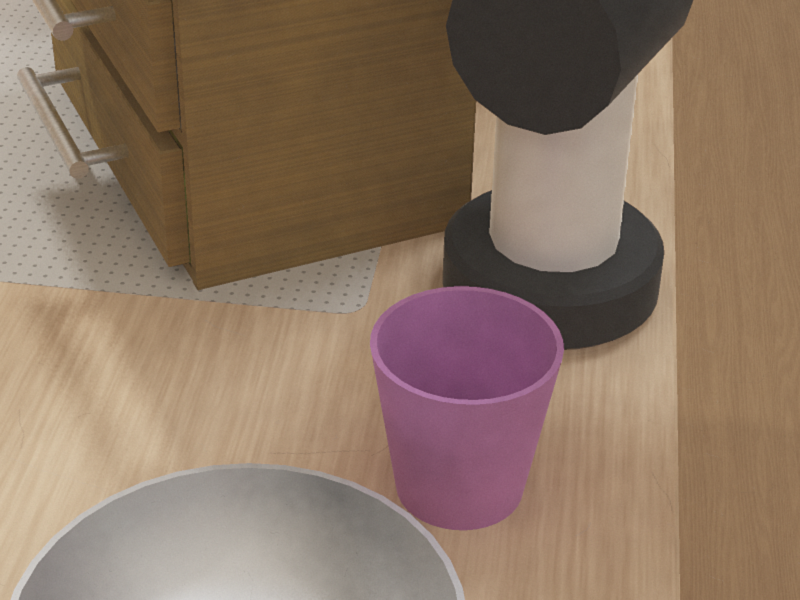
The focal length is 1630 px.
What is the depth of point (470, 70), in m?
0.784
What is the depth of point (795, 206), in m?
2.151
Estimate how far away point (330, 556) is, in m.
0.698
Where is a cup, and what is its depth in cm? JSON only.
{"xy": [458, 439], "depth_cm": 69.5}
